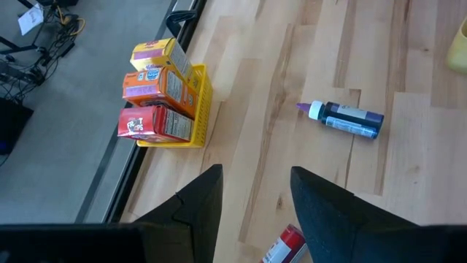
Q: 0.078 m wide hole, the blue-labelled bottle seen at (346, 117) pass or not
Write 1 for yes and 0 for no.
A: 1
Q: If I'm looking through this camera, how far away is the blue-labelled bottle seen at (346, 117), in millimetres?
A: I'd estimate 324 mm.
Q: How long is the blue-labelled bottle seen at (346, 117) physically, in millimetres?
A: About 118 mm, I think.
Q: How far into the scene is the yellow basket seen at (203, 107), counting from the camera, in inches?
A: Approximately 16.1 in.
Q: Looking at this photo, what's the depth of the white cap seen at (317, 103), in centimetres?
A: 35.0 cm or so.
